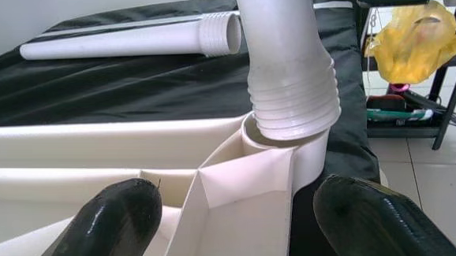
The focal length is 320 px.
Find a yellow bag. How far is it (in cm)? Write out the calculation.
Position in the image: (420, 39)
Edge pixels: (393, 15), (436, 69)
Span in the image = sqrt((436 - 393)^2 + (69 - 15)^2) = 69 px
Real span ≈ 19.9 cm
Depth = focal length * real span / span in the image = 320 * 19.9 / 69 = 92.3 cm
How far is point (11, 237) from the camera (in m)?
0.214
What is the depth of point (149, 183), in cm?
9.5
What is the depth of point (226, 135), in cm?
24.4
